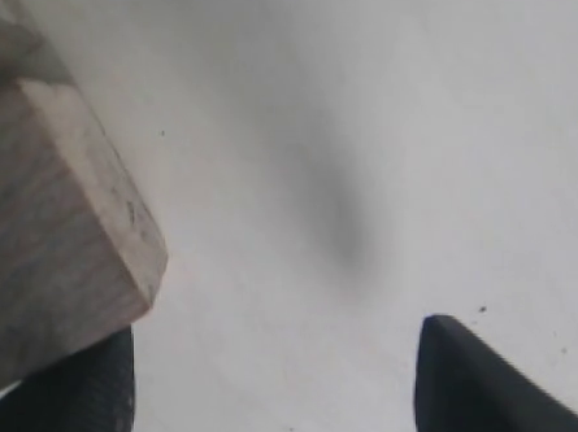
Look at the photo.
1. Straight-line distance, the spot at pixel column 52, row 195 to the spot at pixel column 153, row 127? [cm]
4.1 cm
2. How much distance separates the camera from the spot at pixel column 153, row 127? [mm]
131 mm
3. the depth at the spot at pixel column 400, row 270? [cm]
14.4 cm
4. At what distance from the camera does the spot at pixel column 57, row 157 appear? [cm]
9.3 cm
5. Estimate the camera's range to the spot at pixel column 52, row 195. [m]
0.093 m
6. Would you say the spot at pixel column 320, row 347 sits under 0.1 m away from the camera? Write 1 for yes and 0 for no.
0
